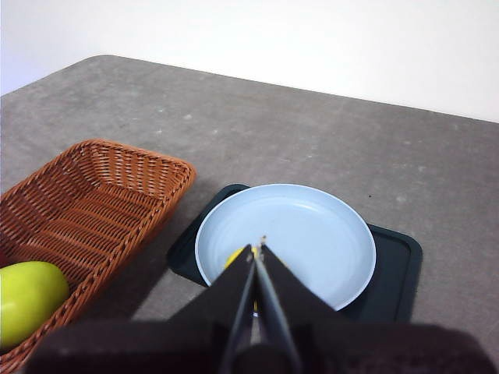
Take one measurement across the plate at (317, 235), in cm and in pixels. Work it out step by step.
True size ≈ 19.8 cm
Edges: (201, 224), (375, 258)
Size in pixels = √((375 - 201)² + (258 - 224)²) = 177 px
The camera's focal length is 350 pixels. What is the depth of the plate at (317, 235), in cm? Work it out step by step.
Depth = focal length · true size / size in pixels = 350 · 19.8 / 177 = 39.2 cm
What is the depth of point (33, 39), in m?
1.040
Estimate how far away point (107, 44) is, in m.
0.940
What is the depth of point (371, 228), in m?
0.437
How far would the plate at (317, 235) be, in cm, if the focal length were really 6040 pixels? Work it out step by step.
Depth = focal length · true size / size in pixels = 6040 · 19.8 / 177 = 675.7 cm
